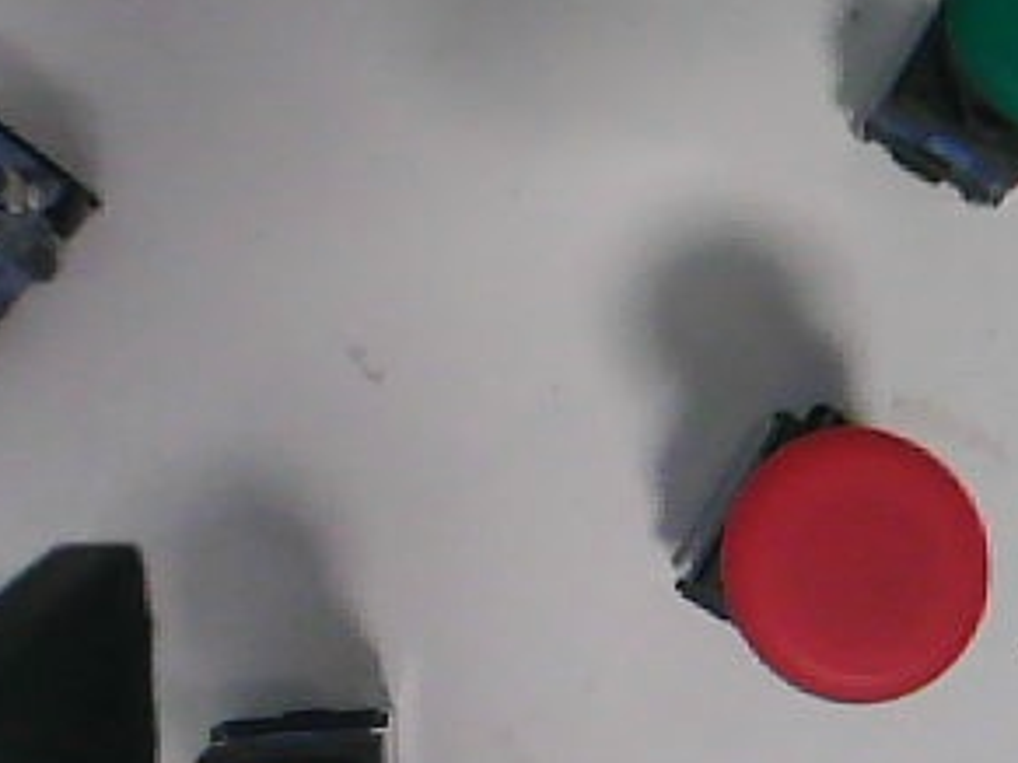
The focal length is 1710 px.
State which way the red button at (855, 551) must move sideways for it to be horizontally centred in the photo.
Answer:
left
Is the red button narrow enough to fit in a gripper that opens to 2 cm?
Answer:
no
